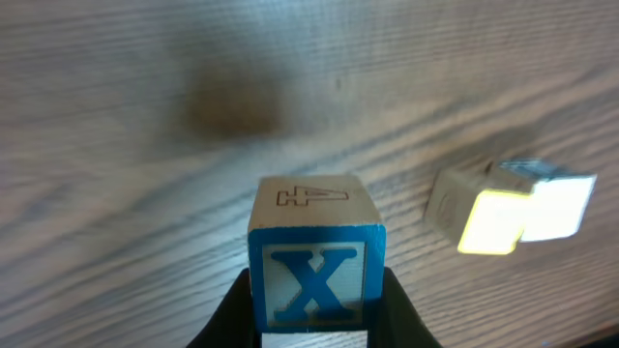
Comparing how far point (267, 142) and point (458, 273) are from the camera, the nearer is point (267, 142).
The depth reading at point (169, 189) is 0.138 metres.
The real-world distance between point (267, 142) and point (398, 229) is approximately 0.085 metres.
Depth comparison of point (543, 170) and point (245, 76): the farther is point (543, 170).
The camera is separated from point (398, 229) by 0.168 metres.
